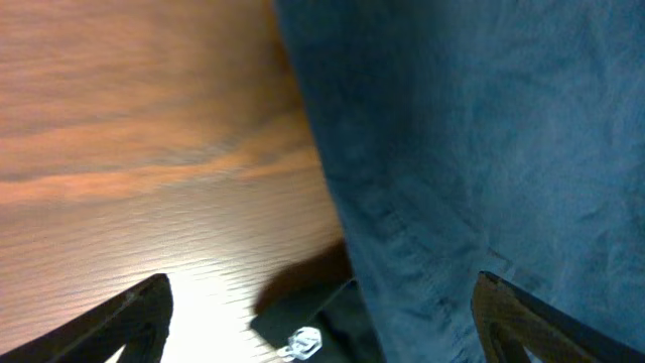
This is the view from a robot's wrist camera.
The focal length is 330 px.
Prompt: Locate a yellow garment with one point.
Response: not in frame

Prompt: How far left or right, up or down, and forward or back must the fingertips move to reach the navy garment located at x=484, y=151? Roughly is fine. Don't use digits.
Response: ten centimetres to the right, one centimetre up, eleven centimetres forward

